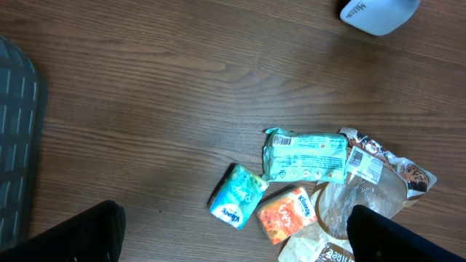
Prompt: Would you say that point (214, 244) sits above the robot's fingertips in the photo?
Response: No.

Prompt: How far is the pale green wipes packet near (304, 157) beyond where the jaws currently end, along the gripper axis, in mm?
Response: Still 211 millimeters.

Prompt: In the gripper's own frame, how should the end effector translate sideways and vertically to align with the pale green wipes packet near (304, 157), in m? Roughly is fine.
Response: It's 0.10 meters to the right and 0.11 meters down.

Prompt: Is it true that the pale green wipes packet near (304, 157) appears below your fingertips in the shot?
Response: No.

